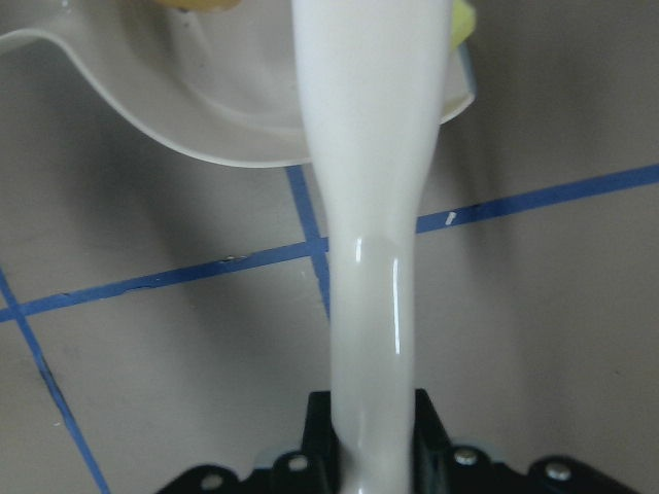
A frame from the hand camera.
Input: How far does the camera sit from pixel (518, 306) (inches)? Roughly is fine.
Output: I'd say 11 in.
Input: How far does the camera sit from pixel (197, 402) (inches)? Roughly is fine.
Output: I'd say 14 in.
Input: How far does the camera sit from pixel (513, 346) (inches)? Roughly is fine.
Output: I'd say 12 in.
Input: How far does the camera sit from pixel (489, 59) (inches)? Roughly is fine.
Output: I'd say 10 in.
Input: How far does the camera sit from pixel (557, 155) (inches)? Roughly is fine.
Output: I'd say 10 in.
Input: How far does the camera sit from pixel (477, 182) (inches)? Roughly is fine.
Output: I'd say 10 in.
